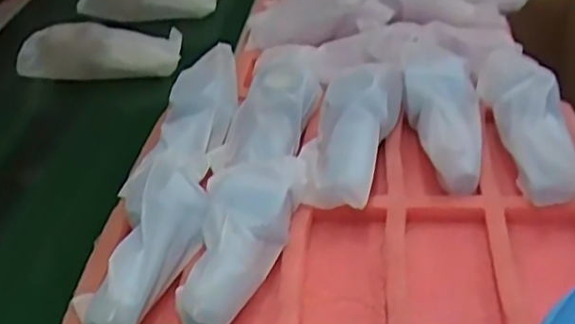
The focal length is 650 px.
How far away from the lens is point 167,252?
0.523 m

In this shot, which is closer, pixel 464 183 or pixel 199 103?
pixel 464 183

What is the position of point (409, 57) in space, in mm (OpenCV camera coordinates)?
(131, -112, 702)

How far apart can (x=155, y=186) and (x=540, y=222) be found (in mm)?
326

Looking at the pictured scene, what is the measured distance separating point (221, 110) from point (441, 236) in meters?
0.259

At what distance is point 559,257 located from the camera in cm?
53.6

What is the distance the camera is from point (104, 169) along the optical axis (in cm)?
91.8

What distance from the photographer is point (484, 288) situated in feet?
1.649

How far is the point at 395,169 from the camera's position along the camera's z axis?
0.629 meters

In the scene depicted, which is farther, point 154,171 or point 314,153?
point 314,153

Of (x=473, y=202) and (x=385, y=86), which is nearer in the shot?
(x=473, y=202)

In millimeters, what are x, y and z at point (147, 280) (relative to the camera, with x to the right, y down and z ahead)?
(-107, 90, 497)

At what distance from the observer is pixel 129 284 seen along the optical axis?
484mm

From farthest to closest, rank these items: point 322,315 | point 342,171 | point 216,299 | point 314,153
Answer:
point 314,153 → point 342,171 → point 322,315 → point 216,299

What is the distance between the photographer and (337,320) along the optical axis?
0.496 metres

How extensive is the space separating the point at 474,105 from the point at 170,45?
0.437 meters

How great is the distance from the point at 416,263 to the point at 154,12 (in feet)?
2.214

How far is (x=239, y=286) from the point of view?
0.477 metres

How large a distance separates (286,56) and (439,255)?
297 millimetres

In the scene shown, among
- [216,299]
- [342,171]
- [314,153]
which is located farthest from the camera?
[314,153]

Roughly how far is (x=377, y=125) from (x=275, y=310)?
0.224 meters

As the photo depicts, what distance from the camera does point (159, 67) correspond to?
889 millimetres

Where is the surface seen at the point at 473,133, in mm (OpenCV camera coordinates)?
(175, -27, 613)
